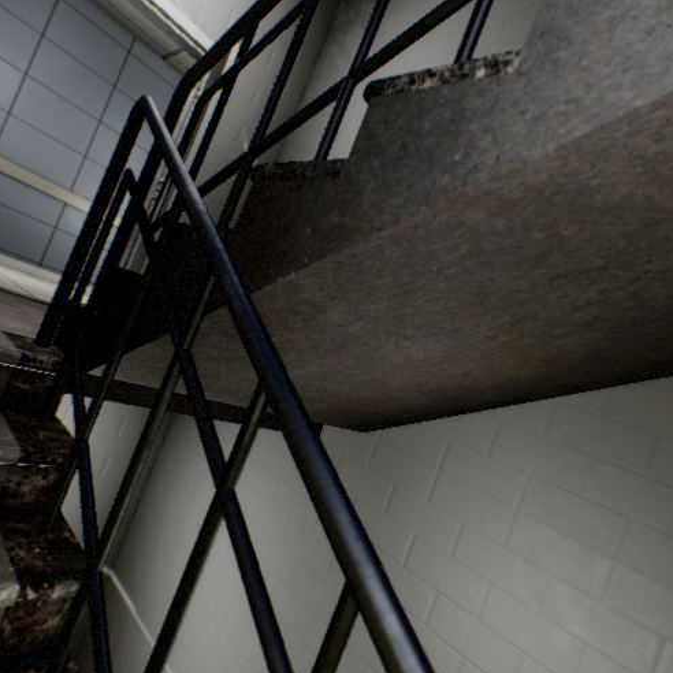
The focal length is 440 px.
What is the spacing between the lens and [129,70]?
5846 millimetres

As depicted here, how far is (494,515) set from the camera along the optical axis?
6.27 feet

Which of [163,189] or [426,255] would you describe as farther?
[163,189]

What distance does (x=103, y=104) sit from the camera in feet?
18.8

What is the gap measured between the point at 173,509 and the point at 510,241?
11.1 ft

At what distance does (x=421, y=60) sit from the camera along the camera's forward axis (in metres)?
3.09

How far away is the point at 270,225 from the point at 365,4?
3.73 meters

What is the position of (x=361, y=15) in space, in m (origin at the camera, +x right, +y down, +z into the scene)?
(0.22, -2.66, 3.72)

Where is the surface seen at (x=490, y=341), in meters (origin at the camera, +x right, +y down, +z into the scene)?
(0.45, 0.02, 1.26)

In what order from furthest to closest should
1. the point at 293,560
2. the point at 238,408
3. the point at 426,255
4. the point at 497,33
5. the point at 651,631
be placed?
the point at 497,33 → the point at 293,560 → the point at 238,408 → the point at 651,631 → the point at 426,255

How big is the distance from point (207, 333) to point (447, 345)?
0.68m

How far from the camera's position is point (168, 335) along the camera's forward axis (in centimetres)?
115

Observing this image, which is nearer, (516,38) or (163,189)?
(163,189)

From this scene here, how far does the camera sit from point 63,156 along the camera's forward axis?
556cm

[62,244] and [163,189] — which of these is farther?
[62,244]

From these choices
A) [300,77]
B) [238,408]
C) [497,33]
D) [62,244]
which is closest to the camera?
[238,408]

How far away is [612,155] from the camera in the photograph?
0.62m

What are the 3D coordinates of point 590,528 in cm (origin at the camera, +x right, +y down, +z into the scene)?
(100, 76, 167)

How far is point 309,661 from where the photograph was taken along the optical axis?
2272mm

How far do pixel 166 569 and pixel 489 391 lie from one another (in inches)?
111

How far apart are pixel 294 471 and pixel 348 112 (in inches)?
106

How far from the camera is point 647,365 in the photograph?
1.53 metres

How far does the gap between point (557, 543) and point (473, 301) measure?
1293mm
